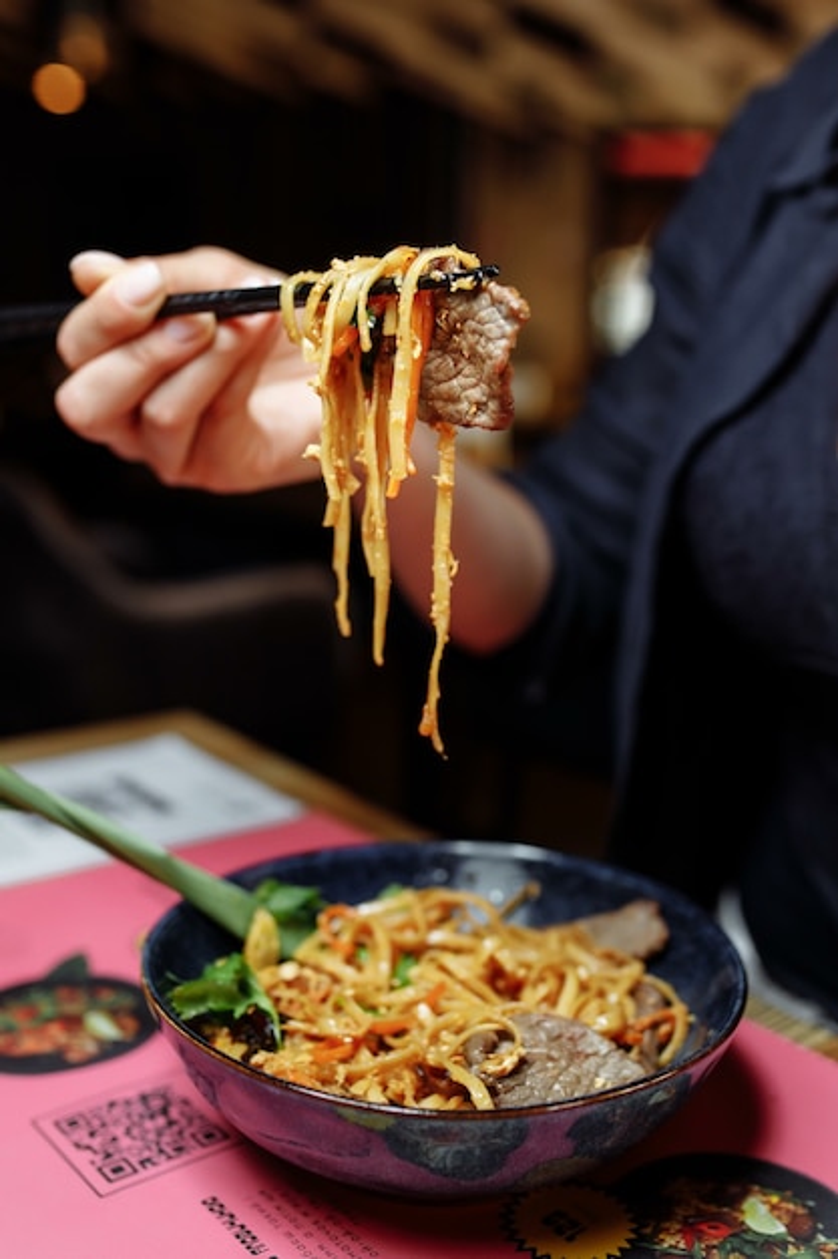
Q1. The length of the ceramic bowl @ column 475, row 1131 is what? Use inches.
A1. 6.6 in, roughly.

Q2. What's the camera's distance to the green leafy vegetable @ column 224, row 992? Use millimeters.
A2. About 662 mm from the camera.

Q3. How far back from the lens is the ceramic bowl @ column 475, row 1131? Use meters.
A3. Its depth is about 0.567 m.

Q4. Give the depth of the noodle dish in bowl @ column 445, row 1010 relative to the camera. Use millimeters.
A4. Estimated at 671 mm.

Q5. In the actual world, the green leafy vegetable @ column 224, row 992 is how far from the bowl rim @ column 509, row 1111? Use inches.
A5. The distance is about 5.3 in.

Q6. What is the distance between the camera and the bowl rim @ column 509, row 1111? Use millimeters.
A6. Somewhere near 565 mm.

